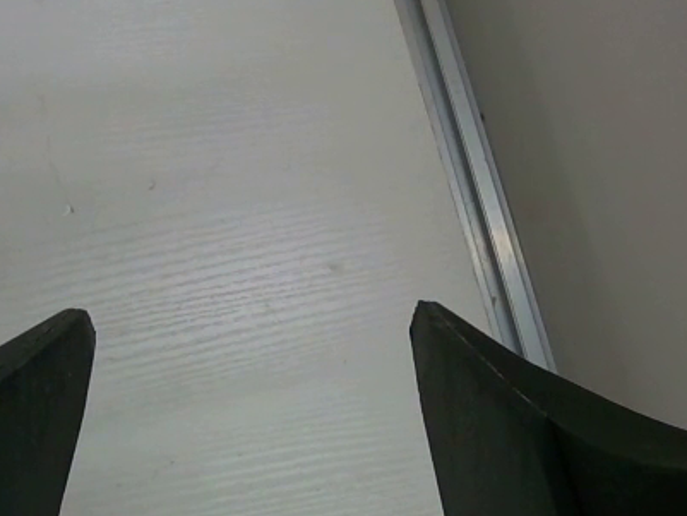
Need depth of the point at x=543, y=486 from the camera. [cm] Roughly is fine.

The depth is 8 centimetres.

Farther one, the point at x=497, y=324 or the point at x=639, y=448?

The more distant is the point at x=497, y=324.

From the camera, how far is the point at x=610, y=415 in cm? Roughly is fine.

It's roughly 9 centimetres from the lens.

